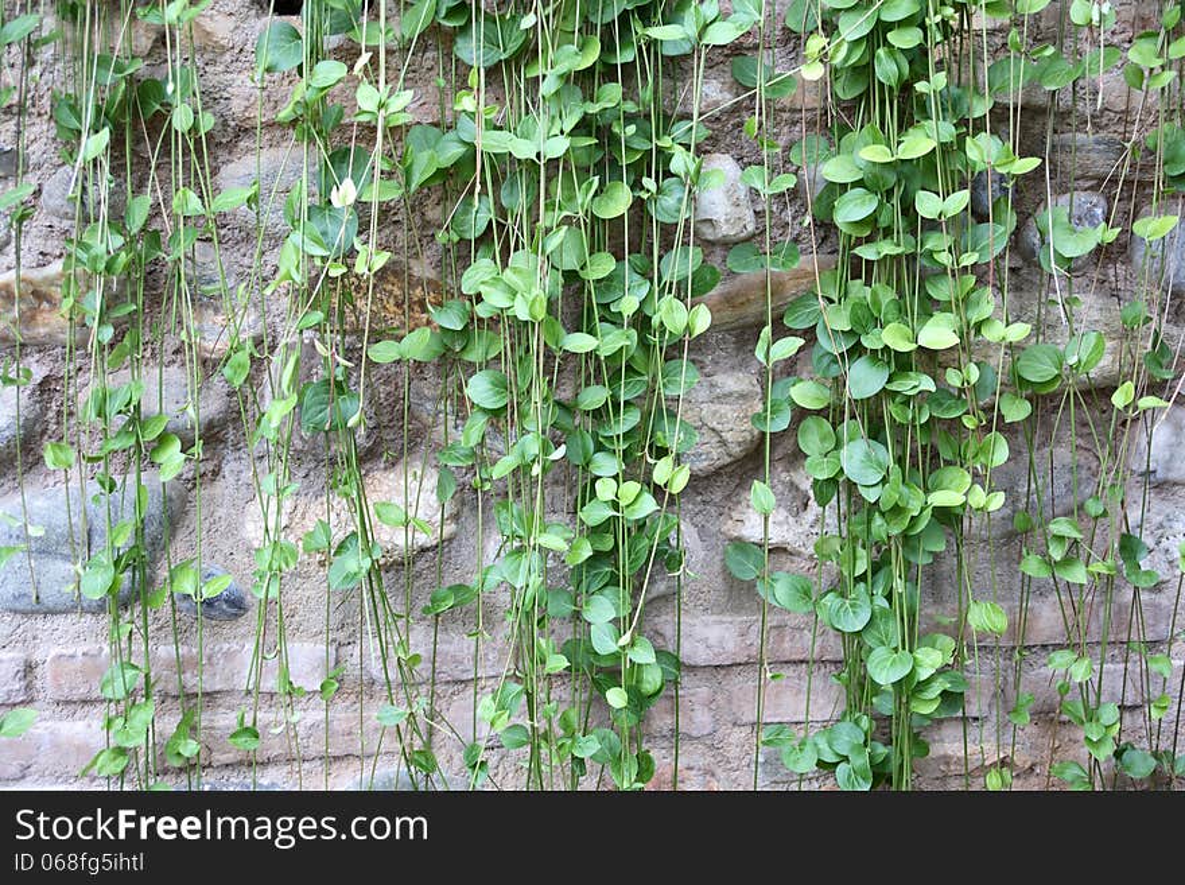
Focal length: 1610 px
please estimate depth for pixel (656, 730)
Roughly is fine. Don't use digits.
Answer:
One hundred fifty-six centimetres.
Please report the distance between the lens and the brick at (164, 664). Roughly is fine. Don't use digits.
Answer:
One hundred fifty-two centimetres.
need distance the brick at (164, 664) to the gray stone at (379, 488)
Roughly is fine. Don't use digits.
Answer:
Twenty-six centimetres.
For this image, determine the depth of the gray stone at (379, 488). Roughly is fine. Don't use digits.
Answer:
One hundred fifty-two centimetres.
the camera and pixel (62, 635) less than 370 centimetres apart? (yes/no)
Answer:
Yes.
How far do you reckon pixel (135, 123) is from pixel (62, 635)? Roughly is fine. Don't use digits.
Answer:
Forty-eight centimetres.
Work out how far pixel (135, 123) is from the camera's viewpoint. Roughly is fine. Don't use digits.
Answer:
One hundred forty-seven centimetres.
